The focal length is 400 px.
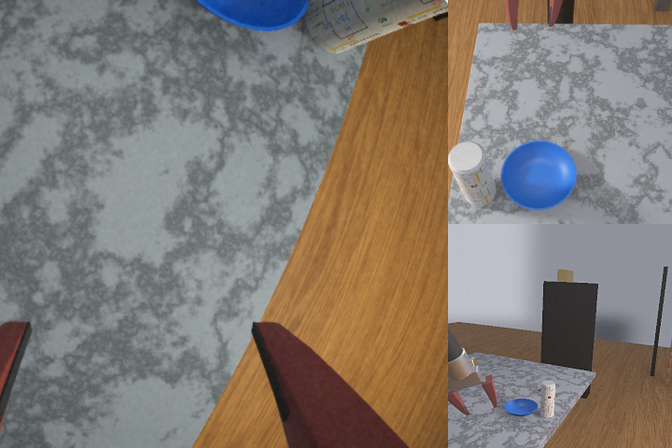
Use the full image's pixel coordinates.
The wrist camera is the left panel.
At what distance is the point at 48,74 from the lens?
0.215m

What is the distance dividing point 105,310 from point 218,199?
4.23 inches

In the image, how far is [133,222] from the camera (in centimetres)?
24.6

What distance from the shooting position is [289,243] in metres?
0.307

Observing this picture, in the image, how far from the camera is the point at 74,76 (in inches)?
8.77

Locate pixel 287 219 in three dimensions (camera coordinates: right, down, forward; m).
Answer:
(0.050, -0.003, 0.305)

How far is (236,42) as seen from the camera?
0.911 feet

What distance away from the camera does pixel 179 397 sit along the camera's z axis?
26.9 centimetres

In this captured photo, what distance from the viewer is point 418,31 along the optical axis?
4.553 feet

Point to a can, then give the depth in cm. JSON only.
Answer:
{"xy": [365, 19], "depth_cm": 25.9}

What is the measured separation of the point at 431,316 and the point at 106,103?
63.55 inches

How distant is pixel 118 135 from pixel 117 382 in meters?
0.165

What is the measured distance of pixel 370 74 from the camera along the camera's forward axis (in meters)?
1.220

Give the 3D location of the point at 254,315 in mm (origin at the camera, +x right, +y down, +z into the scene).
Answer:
(24, 69, 295)

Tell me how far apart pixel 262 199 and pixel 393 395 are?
1.453m
